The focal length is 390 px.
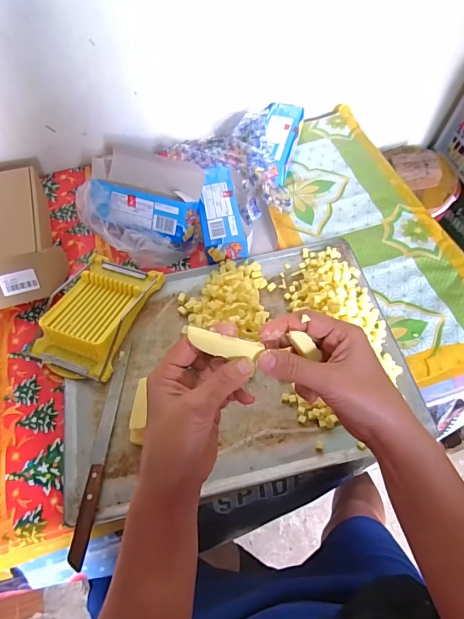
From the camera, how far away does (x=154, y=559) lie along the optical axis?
0.287 metres

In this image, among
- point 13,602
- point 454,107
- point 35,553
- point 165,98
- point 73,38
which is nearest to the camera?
point 35,553

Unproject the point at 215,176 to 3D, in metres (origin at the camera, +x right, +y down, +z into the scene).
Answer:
(-0.029, -0.230, 0.678)

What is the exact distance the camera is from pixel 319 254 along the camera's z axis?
62.2cm

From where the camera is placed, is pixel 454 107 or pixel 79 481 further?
pixel 454 107

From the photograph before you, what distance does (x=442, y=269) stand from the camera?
0.598m

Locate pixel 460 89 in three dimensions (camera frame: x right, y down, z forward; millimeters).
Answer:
(496, -476, 854)

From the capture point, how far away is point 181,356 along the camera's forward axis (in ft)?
1.066

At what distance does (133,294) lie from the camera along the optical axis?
58.0 centimetres

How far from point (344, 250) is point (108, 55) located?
1.615 feet

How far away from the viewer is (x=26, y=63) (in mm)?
609

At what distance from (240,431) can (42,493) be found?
24.9cm

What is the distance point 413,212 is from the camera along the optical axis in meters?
0.660

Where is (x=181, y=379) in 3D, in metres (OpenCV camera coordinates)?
(-0.042, 0.057, 0.319)

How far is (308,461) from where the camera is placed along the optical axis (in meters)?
0.472

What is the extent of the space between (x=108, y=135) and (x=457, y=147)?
2.505 ft

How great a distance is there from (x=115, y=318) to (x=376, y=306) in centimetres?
37.5

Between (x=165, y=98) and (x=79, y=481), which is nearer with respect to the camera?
(x=79, y=481)

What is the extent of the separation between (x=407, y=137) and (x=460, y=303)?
54.9 cm

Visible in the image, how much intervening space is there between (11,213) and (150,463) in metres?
0.493

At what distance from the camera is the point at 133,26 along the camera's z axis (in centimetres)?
62.6

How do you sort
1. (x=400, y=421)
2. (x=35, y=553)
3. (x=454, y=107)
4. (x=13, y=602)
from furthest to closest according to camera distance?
(x=13, y=602), (x=454, y=107), (x=35, y=553), (x=400, y=421)

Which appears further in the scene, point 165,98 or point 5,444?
point 165,98
